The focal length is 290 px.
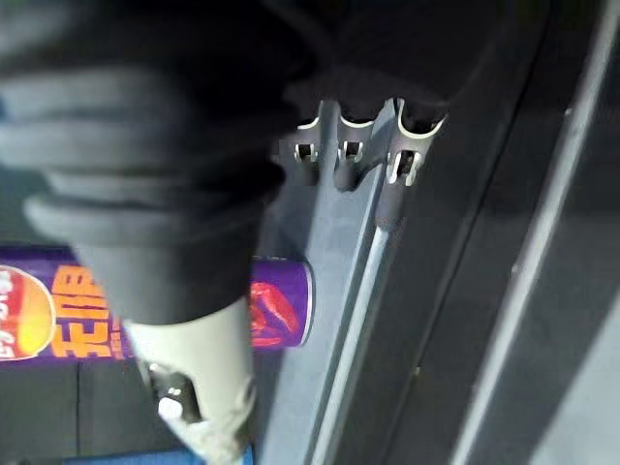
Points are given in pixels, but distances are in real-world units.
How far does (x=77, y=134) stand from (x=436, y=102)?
8.1 cm

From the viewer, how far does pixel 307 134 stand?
0.136 meters

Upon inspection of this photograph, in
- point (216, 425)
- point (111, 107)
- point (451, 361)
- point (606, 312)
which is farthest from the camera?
point (451, 361)

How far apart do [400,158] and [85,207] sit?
0.355ft

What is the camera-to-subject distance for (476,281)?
466 mm

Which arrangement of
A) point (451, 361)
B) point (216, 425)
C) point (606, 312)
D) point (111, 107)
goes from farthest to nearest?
point (451, 361)
point (606, 312)
point (216, 425)
point (111, 107)

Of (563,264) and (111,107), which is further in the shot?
(563,264)

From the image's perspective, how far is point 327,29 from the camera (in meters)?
0.052

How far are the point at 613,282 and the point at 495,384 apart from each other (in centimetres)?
20.5

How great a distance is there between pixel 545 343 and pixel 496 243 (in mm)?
147

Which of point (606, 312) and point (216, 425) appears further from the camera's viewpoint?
point (606, 312)

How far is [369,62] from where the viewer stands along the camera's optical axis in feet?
0.201

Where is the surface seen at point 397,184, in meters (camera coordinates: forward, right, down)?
(0.129, 0.042, -0.026)

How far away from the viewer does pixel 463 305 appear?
48.3cm

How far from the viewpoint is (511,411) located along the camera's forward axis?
405 millimetres

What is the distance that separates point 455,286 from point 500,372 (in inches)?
5.48

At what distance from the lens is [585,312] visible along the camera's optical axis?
0.342 meters

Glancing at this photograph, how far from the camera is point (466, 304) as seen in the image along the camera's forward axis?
0.479 meters

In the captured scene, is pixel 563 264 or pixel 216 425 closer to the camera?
pixel 216 425

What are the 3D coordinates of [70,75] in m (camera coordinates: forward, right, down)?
(0.039, -0.031, -0.023)

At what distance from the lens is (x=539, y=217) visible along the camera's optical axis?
0.394m

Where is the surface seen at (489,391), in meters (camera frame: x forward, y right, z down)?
(0.434, 0.278, 0.219)
